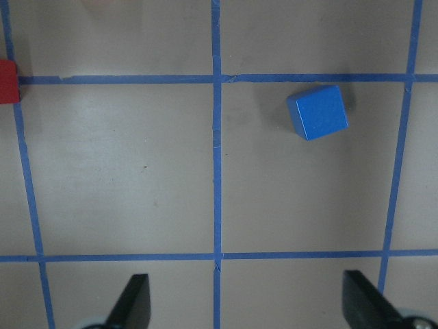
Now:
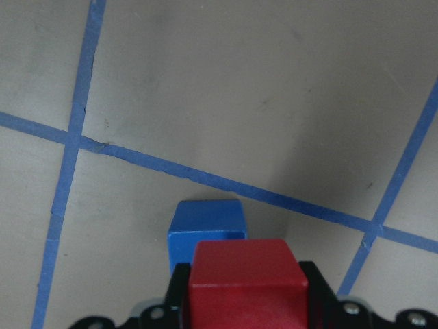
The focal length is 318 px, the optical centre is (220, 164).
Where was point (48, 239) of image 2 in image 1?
[214, 147]
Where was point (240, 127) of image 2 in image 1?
[311, 39]
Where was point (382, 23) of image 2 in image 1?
out of view
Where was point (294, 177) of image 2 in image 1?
[351, 60]
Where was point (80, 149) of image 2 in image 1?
[222, 83]
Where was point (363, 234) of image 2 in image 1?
[403, 83]
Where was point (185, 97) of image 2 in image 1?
[275, 31]
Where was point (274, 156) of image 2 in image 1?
[336, 50]
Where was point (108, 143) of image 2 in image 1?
[237, 74]
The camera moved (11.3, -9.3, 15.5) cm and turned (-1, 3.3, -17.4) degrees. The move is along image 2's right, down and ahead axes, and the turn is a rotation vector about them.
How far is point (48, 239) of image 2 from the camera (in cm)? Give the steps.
Match in image 1: (214, 147)
Lens distortion: small
Corrected for the turn = (214, 147) rotated by (1, -3.3, 17.4) degrees = (202, 138)
Shift in x = 202 - 48 = 154 px
Pixels from centre = 202 - 220 = -18 px
Depth = (focal length * move right - pixels from centre * move ahead) / shift = (318 * 11.3 - (-18) * 15.5) / 154 = (3593.4 - (-279)) / 154 = 3872.4 / 154 = 25.1 cm
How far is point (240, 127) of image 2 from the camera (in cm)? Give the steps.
Match in image 1: (311, 39)
Lens distortion: small
Corrected for the turn = (311, 39) rotated by (1, -3.3, 17.4) degrees = (326, 65)
Shift in x = 326 - 240 = 86 px
Pixels from centre = 326 - 220 = 106 px
Depth = (focal length * move right - pixels from centre * move ahead) / shift = (318 * 11.3 - 106 * 15.5) / 86 = (3593.4 - 1643) / 86 = 1950.4 / 86 = 22.7 cm
